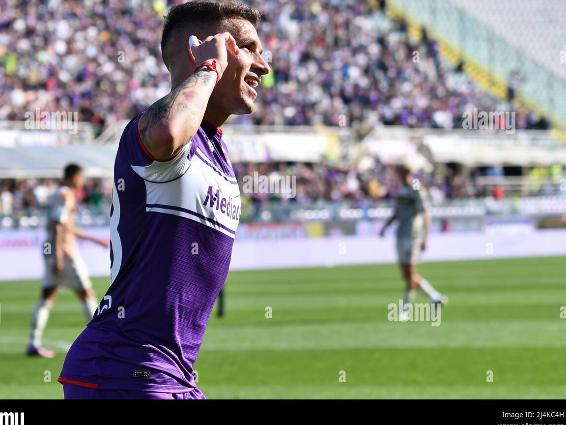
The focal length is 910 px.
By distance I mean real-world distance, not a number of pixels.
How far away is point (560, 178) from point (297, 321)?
28086 mm

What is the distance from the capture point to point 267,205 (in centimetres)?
2617

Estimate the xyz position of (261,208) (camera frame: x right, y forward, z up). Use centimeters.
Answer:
(-61, 2606, 11)

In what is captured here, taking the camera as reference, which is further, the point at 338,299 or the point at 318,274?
the point at 318,274

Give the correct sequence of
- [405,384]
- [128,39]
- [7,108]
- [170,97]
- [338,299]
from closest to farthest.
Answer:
[170,97]
[405,384]
[338,299]
[7,108]
[128,39]

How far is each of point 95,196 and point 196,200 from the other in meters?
24.8

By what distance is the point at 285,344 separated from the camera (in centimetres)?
1185

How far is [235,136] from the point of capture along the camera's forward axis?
1278 inches

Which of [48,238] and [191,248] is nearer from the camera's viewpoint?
[191,248]

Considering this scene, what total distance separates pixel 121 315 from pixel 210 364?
7.21 meters

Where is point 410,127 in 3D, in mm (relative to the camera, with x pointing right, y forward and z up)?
(5298, 37880, 3523)

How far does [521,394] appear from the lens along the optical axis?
8347 millimetres

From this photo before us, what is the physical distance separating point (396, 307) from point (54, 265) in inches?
251

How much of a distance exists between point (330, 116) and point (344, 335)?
24.6m

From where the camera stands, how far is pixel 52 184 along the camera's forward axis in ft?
92.1

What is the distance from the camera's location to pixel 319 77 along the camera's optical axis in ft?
125

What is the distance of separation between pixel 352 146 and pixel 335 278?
13812 millimetres

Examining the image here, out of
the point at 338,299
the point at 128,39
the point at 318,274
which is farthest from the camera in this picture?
the point at 128,39

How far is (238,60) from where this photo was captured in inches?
129

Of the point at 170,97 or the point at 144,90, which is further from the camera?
the point at 144,90

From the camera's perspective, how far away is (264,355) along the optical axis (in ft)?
35.8

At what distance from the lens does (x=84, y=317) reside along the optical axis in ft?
50.3

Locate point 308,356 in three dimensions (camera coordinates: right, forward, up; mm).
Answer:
(300, 10819, -1712)
